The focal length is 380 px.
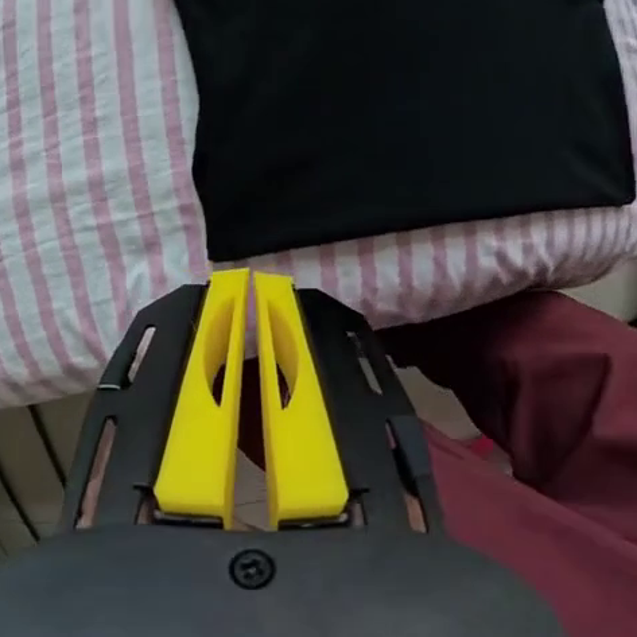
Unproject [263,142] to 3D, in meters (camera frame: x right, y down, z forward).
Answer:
(-0.036, -0.125, 0.249)

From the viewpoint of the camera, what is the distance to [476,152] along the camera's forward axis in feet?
0.959

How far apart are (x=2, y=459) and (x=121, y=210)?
1.047 m

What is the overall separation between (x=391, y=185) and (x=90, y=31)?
0.267 m

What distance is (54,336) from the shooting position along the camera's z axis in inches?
10.20

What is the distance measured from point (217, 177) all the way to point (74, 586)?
25.3cm

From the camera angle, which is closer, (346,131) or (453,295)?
(346,131)

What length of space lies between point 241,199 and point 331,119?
91 millimetres

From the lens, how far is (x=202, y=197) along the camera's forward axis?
25.3cm

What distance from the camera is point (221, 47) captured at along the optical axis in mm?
222

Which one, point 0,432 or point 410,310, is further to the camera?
point 0,432

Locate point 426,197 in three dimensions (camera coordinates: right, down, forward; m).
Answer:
(0.088, -0.093, 0.288)

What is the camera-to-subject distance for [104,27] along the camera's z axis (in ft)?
0.663

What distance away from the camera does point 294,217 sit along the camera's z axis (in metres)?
0.267

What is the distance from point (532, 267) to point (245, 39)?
331 mm

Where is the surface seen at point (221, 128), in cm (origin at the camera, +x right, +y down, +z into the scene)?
(-6.5, -13.4, 23.9)

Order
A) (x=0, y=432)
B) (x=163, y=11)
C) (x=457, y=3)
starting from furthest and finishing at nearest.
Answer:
(x=0, y=432) → (x=457, y=3) → (x=163, y=11)

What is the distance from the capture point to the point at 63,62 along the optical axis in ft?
0.662

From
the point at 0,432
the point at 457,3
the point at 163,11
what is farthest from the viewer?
the point at 0,432

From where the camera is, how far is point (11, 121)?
0.204m

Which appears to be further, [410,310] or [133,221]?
[410,310]

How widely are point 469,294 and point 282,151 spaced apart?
0.219 meters

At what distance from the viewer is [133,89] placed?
226 millimetres
